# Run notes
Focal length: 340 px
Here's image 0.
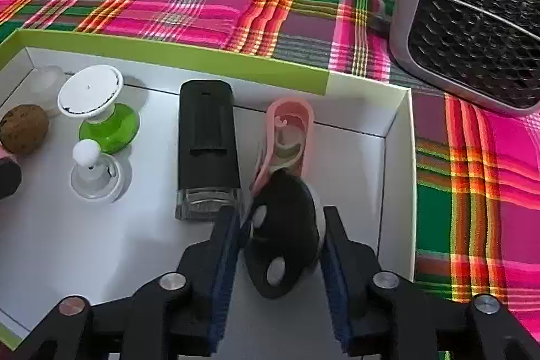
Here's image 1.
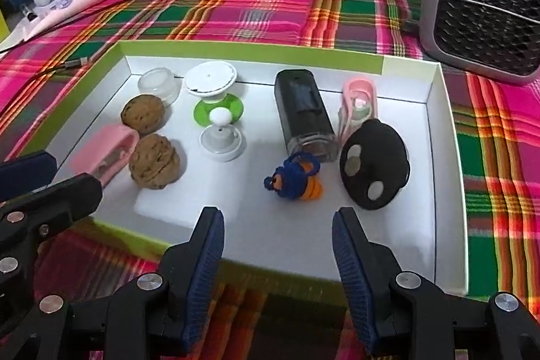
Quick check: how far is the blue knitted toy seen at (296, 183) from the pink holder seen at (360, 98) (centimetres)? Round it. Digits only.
7
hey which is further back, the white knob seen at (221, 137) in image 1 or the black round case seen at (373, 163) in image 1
white knob
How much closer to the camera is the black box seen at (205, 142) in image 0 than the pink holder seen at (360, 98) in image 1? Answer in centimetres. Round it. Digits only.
7
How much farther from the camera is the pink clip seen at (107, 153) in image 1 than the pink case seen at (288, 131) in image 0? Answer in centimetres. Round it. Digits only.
3
